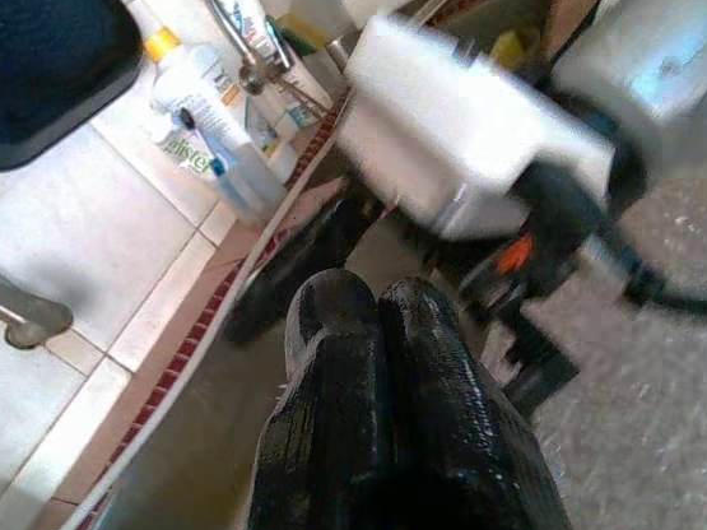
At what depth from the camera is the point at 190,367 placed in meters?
0.486

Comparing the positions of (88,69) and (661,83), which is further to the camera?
(88,69)

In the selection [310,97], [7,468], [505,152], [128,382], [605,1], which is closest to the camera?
[505,152]

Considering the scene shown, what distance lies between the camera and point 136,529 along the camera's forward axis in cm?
41.2

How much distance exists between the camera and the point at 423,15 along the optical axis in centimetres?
57.0

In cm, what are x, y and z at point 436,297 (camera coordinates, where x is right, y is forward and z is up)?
(1.4, 8.9, -0.6)

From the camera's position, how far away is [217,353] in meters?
0.513

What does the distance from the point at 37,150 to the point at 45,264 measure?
11.6 cm

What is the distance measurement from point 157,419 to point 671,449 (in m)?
0.405

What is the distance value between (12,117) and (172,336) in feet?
0.865

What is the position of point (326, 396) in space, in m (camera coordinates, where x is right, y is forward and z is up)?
(-0.003, 0.062, -0.016)

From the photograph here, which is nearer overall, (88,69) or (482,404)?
(482,404)

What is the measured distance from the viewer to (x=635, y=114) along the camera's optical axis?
14.2cm

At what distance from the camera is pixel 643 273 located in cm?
11.9

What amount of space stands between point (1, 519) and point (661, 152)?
1.745 feet

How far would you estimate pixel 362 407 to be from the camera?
61 mm

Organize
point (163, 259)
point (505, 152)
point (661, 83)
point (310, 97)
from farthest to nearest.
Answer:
point (310, 97), point (163, 259), point (661, 83), point (505, 152)

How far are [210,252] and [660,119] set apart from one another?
1.904 feet

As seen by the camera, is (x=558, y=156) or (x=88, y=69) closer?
(x=558, y=156)

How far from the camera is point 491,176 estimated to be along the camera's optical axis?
0.333ft

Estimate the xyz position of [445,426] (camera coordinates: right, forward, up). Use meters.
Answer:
(0.011, 0.060, -0.019)

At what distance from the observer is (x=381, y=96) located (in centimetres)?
10.6

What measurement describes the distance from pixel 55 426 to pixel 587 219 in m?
0.512
